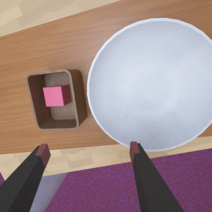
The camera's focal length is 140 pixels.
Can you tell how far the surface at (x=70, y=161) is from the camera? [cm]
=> Roughly 29 centimetres from the viewpoint.
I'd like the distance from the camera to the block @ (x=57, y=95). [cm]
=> The block @ (x=57, y=95) sits about 22 centimetres away.
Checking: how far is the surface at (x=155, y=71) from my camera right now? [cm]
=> It's roughly 22 centimetres from the lens.
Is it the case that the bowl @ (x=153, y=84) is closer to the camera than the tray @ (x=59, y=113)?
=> yes
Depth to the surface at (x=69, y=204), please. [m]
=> 1.23 metres or so.
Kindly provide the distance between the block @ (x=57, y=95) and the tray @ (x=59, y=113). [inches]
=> Roughly 2 inches.
